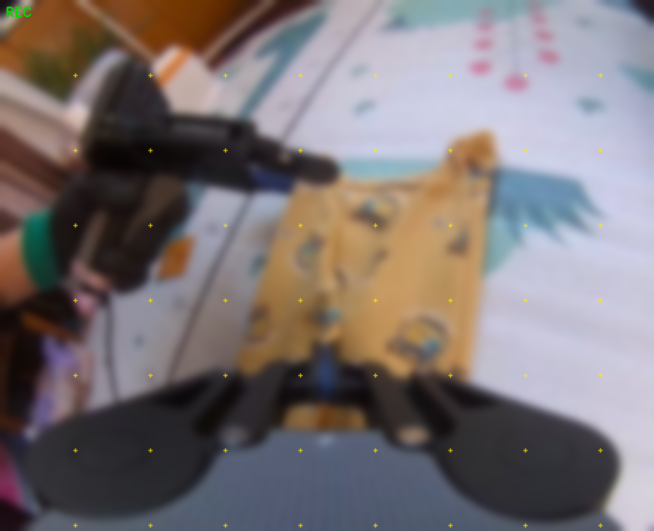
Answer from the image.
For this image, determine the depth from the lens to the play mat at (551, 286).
0.135 meters

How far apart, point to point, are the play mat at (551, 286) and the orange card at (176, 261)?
0.410 meters

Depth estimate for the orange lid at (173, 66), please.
0.530 meters

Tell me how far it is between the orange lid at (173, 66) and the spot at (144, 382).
0.674 meters

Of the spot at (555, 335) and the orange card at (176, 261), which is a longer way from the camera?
the orange card at (176, 261)

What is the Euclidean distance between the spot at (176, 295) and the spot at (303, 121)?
0.266 meters

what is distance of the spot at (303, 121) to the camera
0.339 meters

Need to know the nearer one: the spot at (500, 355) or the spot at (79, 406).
the spot at (500, 355)

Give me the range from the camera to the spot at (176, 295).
0.350 meters

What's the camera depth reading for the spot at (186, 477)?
0.041 meters

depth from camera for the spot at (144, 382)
0.331 meters

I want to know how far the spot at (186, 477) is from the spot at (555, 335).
0.170 meters

